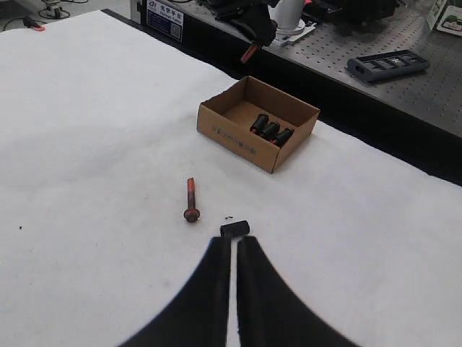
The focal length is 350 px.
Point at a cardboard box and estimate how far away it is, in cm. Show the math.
Pixel: (234, 133)
Endpoints: (214, 96), (300, 145)
Apparent size = sqrt((300 - 214)^2 + (145 - 96)^2) = 99 px
True size ≈ 16.9 cm
Distance from the camera = focal length * true size / apparent size = 350 * 16.9 / 99 = 59.7 cm
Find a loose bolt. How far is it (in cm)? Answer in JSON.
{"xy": [191, 199], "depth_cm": 47.1}
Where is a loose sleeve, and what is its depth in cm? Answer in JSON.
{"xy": [234, 228], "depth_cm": 44.6}
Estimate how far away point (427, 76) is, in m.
0.770
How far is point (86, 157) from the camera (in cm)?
51.6
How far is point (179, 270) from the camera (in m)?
0.404
